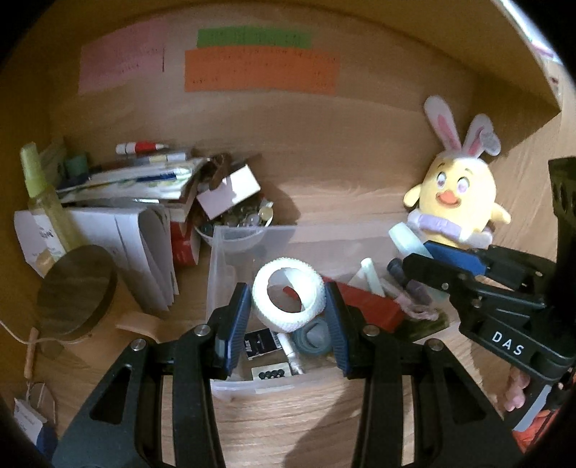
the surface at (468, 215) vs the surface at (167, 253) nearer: surface at (167, 253)
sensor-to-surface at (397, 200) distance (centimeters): 41.1
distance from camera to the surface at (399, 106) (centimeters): 28.8
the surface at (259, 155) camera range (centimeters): 30.4
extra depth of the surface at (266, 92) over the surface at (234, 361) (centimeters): 17.7
